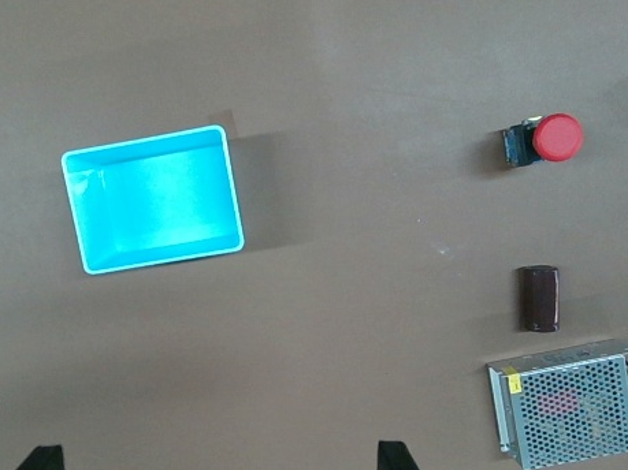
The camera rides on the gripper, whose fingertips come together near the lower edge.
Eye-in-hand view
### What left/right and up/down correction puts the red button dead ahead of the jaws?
right by 10.2 inches, then up by 5.3 inches

